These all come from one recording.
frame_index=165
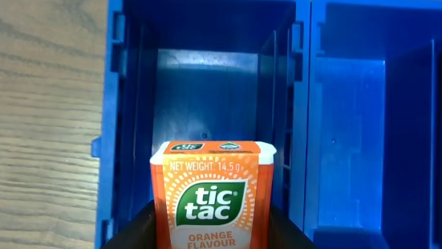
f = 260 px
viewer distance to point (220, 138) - 19.7 centimeters
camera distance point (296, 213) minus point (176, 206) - 4.1 centimeters
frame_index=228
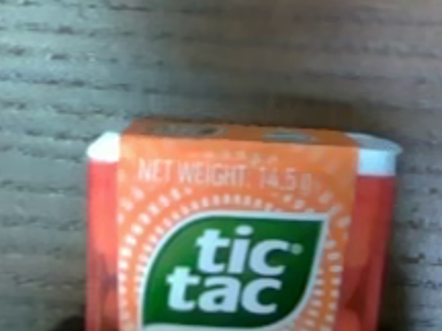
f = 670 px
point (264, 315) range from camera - 8.2 centimeters
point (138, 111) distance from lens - 9.4 centimeters
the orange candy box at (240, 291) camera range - 8.1 centimeters
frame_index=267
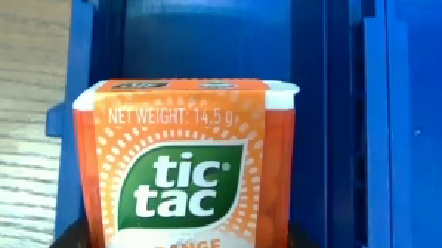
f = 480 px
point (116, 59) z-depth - 19.4 centimeters
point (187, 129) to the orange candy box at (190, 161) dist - 0.5 centimeters
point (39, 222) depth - 20.9 centimeters
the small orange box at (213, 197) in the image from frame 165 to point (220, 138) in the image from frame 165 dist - 11.9 centimeters
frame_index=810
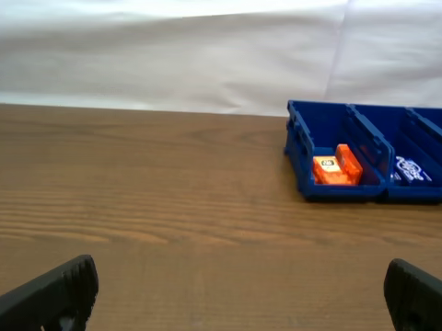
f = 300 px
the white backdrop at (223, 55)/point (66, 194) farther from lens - the white backdrop at (223, 55)
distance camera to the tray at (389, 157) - 34.6 centimeters
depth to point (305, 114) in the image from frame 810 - 46.5 centimeters
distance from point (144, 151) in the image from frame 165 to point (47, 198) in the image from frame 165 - 9.3 centimeters
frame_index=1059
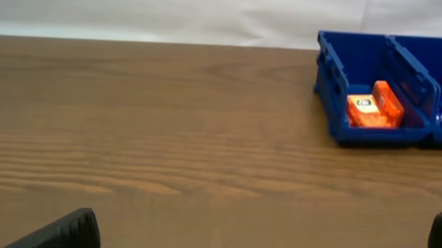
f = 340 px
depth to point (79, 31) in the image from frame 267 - 13.6 centimeters
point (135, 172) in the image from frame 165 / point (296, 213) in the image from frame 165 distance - 9.1 centimeters
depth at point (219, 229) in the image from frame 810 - 33.4 centimeters
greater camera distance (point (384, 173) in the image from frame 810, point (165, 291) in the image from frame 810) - point (384, 173) in the image from frame 810
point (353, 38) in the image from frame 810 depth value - 51.4 centimeters
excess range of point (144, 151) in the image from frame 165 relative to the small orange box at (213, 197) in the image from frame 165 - 9.0 centimeters
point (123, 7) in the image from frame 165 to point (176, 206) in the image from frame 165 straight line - 9.7 centimeters
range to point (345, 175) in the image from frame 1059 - 34.0 centimeters
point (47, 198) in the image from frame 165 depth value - 19.0 centimeters
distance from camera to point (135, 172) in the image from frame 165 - 15.1 centimeters
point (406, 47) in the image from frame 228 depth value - 9.3 centimeters
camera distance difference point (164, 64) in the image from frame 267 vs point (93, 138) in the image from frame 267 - 14.5 centimeters
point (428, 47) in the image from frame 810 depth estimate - 51.9 centimeters
